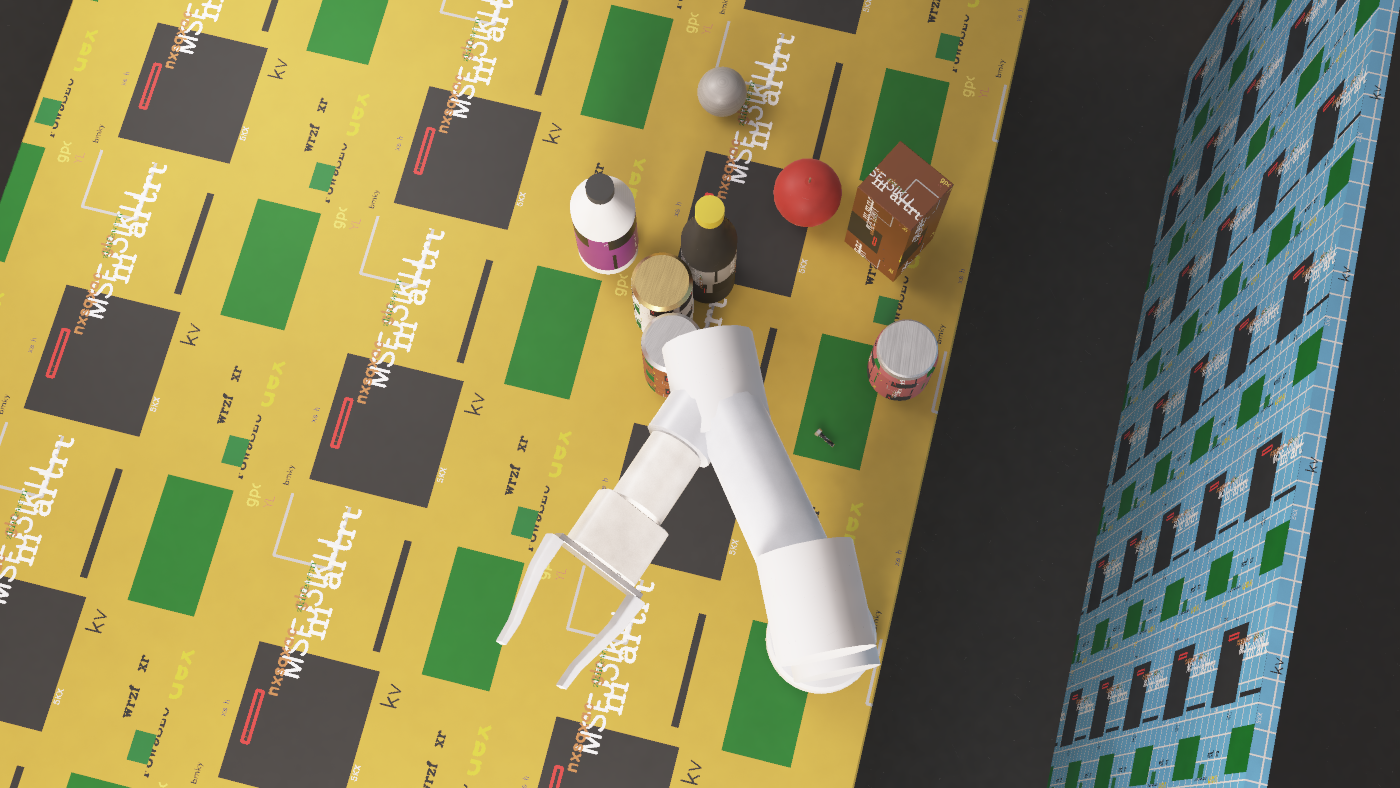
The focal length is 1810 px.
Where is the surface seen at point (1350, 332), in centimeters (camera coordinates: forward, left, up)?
(271.1, -97.2, 9.2)

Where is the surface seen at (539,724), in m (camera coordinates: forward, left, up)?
(1.936, 0.171, -0.353)

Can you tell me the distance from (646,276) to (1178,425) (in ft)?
2.45

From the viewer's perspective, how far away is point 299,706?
6.364 ft

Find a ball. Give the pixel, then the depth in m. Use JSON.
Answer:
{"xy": [722, 91], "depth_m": 2.051}

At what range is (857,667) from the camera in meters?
1.81

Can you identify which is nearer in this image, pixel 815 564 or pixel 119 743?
pixel 815 564

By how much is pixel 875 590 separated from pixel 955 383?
0.78 metres

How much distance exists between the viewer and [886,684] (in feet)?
8.48

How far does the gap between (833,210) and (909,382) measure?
0.734 ft

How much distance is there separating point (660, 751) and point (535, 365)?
44.8 centimetres

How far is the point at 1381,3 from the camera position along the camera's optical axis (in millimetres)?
1790

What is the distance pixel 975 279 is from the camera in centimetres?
273.0

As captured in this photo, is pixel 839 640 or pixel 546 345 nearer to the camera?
pixel 839 640

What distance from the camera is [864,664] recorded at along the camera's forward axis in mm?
1796

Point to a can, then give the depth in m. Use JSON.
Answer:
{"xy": [661, 288], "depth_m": 1.925}

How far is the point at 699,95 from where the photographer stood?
2.07 m

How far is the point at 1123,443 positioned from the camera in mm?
2601
